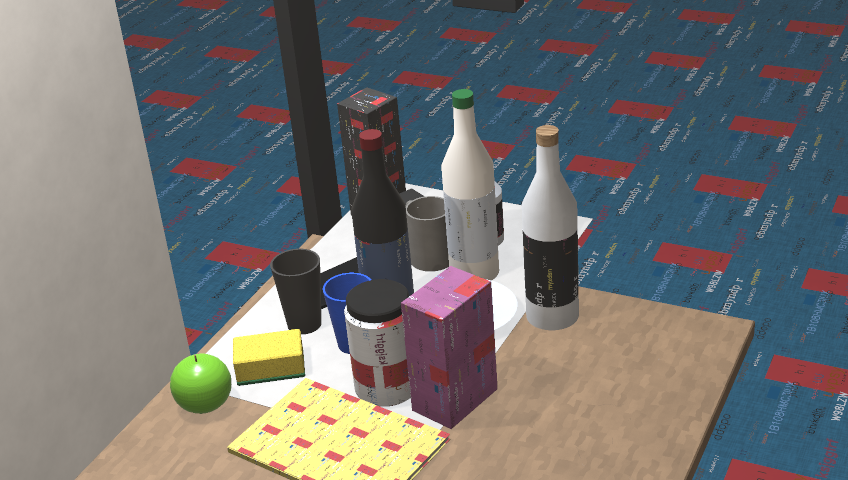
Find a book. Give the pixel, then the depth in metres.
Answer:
[337,438], 1.703 metres

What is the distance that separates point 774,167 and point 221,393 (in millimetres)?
2400

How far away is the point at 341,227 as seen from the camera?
85.05 inches

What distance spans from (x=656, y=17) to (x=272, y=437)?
3326 mm

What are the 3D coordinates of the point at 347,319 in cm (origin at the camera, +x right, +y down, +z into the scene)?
(-9.9, 10.3, 171.1)

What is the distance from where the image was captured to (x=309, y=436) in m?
1.71

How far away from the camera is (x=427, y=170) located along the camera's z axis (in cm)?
388.9

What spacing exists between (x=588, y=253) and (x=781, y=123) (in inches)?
35.86

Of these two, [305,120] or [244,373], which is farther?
[305,120]

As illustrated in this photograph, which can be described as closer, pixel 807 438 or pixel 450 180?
pixel 450 180

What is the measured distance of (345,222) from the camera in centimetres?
217.3

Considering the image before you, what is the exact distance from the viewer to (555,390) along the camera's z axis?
1.77m

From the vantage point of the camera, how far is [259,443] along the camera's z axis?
1706mm

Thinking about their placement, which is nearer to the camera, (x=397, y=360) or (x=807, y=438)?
(x=397, y=360)

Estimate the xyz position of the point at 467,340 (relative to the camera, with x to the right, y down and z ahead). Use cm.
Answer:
(5.5, 12.8, 168.0)

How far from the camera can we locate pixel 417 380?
5.618 ft

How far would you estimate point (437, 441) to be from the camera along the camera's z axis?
168.3cm

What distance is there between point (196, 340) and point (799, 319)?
1.46 metres

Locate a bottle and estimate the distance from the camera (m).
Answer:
(469,195), 1.907 m
